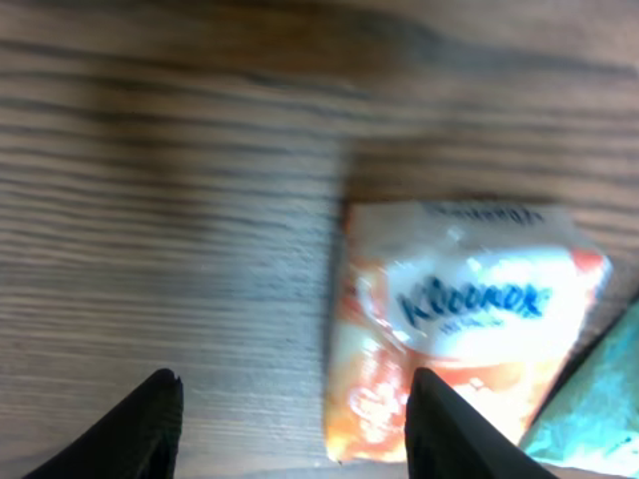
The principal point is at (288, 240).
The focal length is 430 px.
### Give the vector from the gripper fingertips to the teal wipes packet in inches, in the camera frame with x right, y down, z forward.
(3.6, 0.6, 0.8)

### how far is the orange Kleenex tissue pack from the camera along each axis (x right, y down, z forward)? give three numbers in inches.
(1.4, 0.3, 3.4)

